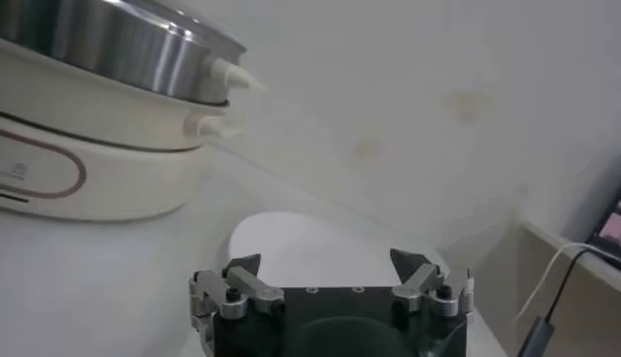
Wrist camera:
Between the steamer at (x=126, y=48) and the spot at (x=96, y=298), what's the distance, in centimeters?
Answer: 20.3 centimeters
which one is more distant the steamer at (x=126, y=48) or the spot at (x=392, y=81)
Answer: the spot at (x=392, y=81)
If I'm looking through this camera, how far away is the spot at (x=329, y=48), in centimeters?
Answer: 68.2 centimeters
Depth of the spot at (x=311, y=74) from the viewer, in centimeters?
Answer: 69.6 centimeters
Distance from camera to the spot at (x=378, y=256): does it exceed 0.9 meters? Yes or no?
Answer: no
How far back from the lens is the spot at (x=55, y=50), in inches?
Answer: 9.7 inches
